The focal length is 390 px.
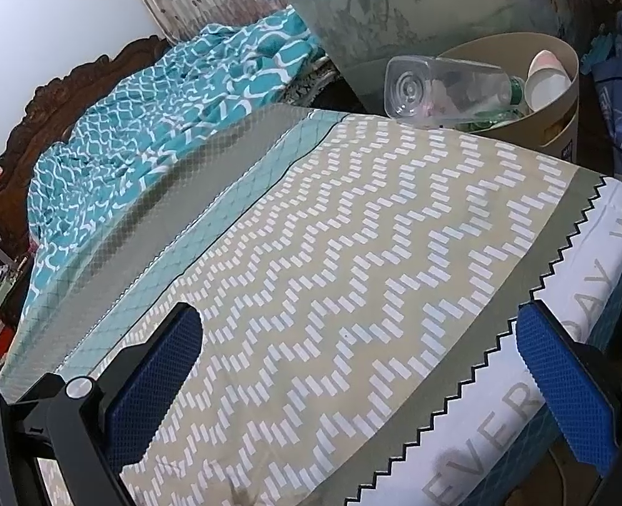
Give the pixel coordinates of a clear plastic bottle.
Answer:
(446, 91)

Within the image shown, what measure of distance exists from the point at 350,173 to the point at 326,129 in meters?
0.111

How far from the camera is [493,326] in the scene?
18.0 cm

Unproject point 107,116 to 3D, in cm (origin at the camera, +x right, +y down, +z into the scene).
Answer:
(-120.9, -74.0, 192.5)

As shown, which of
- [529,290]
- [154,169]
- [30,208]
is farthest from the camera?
[30,208]

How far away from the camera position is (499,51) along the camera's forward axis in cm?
40.2

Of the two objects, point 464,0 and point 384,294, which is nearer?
point 384,294

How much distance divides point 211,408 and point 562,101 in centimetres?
38.8

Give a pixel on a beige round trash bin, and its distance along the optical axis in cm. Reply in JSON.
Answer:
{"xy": [553, 113], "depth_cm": 28.4}

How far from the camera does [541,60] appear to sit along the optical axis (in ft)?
1.075

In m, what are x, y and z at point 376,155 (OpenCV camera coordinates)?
(0.058, -0.087, 0.335)

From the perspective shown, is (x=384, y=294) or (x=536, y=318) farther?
(x=384, y=294)

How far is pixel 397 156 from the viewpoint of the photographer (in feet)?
1.035

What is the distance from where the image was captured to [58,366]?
1.477ft

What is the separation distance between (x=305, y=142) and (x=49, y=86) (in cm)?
238.0

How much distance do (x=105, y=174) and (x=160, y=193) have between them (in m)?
0.920

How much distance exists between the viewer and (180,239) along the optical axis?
47.1 cm

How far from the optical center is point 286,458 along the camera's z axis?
0.197 metres

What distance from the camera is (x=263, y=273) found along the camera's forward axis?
1.047ft
